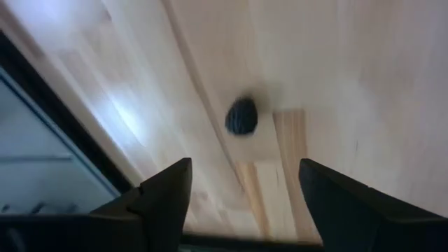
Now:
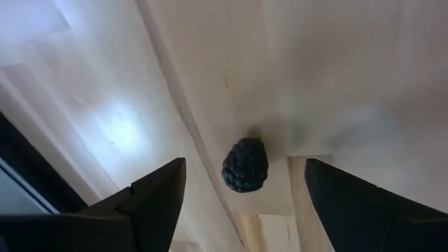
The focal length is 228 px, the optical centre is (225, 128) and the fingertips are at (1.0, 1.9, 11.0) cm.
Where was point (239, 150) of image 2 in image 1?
[236, 107]
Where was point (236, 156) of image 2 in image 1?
[235, 110]
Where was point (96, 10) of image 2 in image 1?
[133, 8]
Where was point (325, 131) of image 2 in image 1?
[300, 89]
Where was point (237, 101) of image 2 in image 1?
[234, 69]
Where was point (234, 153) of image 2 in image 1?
[233, 109]
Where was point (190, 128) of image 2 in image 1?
[200, 94]
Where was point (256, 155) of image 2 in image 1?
[249, 108]
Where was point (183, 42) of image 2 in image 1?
[196, 28]
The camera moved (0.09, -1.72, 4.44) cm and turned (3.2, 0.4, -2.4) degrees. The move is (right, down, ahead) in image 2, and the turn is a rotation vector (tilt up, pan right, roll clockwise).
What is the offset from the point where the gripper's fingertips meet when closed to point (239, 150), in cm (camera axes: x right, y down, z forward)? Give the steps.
Match in image 1: (236, 107)
Lens distortion: small
With the camera's turn undone = (236, 107) rotated by (-3.2, -0.4, 2.4) degrees = (235, 120)
Disparity in y = 120 - 150 = -30 px
Pixels from centre = 120 - 128 = -8 px
Depth = (focal length * move down - pixels from centre * move ahead) / disparity = (228 * (-1.72) - (-8) * 4.44) / (-30) = (-392.16 - (-35.52)) / (-30) = -356.64 / (-30) = 11.9 cm
Right of the camera = (x - centre x) * depth / focal length = (239 - 225) * 11.9 / 228 = 0.7 cm
Down from the camera = (y - centre y) * depth / focal length = (150 - 128) * 11.9 / 228 = 1.1 cm
From the fingertips = (right, down, depth) - fingertips = (0.7, 1.1, 11.9) - (1.0, 1.9, 11.0) = (-0.3, -0.8, 0.9) cm
If I closed now, would that point be between the fingertips? maybe
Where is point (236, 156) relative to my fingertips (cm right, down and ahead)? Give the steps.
Match in image 1: (235, 110)
Lens distortion: small
With the camera's turn undone = (235, 110) rotated by (-3.2, -0.4, 2.4) degrees = (234, 123)
Disparity in y = 123 - 156 = -33 px
Pixels from centre = 123 - 128 = -5 px
Depth = (focal length * move down - pixels from centre * move ahead) / disparity = (228 * (-1.72) - (-5) * 4.44) / (-33) = (-392.16 - (-22.2)) / (-33) = -369.96 / (-33) = 11.2 cm
Right of the camera = (x - centre x) * depth / focal length = (236 - 225) * 11.2 / 228 = 0.5 cm
Down from the camera = (y - centre y) * depth / focal length = (156 - 128) * 11.2 / 228 = 1.4 cm
From the fingertips = (right, down, depth) - fingertips = (0.5, 1.4, 11.2) - (1.0, 1.9, 11.0) = (-0.5, -0.5, 0.2) cm
If I closed now, would that point be between the fingertips? yes
